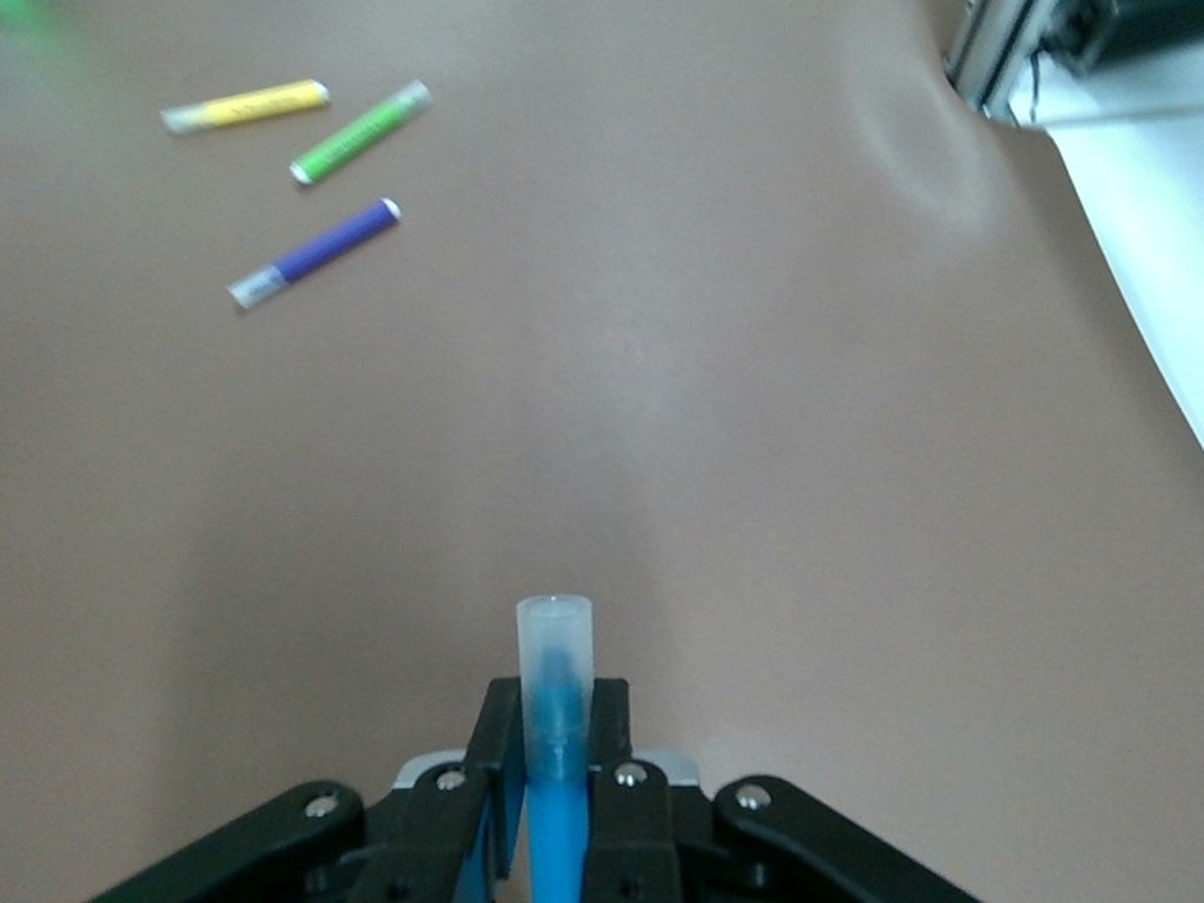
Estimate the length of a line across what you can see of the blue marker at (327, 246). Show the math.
Physical size ~ 13.3 cm
Edge pixels: (236, 299), (398, 206)
Apparent size = sqrt((398 - 236)**2 + (299 - 206)**2) = 187 px
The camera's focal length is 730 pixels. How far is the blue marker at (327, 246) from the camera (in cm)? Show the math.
Distance from the camera = focal length * physical size / apparent size = 730 * 13.3 / 187 = 51.9 cm
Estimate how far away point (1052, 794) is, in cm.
34.2
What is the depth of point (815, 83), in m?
0.590
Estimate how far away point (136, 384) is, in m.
0.490
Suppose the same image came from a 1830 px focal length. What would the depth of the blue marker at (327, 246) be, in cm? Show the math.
Distance from the camera = focal length * physical size / apparent size = 1830 * 13.3 / 187 = 130.2 cm
